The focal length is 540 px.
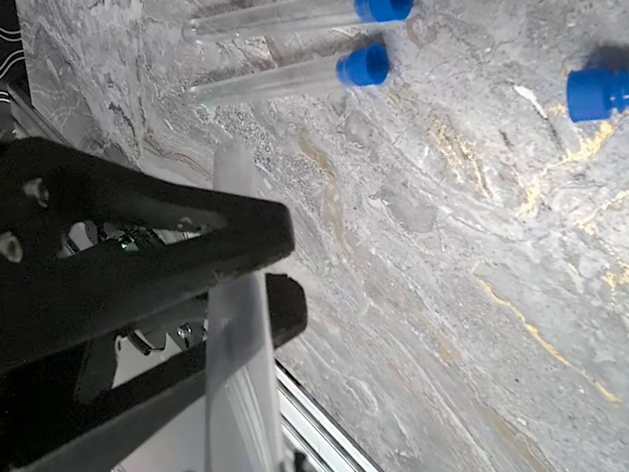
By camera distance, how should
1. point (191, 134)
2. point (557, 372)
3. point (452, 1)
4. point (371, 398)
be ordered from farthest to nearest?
point (191, 134)
point (371, 398)
point (557, 372)
point (452, 1)

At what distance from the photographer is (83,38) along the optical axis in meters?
0.441

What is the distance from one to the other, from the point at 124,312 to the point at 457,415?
218 millimetres

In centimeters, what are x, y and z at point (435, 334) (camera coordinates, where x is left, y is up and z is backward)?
(-5.8, -4.5, -28.0)

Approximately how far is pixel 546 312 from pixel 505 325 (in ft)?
0.068

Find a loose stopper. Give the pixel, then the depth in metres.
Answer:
(605, 86), 0.174 metres

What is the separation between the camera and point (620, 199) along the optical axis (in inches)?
7.72

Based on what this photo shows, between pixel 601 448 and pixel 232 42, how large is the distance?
10.07 inches

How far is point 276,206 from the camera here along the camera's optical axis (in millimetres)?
134

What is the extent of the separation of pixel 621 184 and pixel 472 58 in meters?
0.067

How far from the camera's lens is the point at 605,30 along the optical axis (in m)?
0.180

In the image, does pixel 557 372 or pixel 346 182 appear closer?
pixel 557 372

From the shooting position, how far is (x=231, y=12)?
0.977 ft

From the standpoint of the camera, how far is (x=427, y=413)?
30.5 centimetres

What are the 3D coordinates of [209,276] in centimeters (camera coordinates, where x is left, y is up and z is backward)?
(2.4, -0.8, -12.1)

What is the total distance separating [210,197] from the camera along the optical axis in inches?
5.40

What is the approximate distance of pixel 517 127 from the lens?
8.32 inches

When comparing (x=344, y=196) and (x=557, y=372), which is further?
(x=344, y=196)
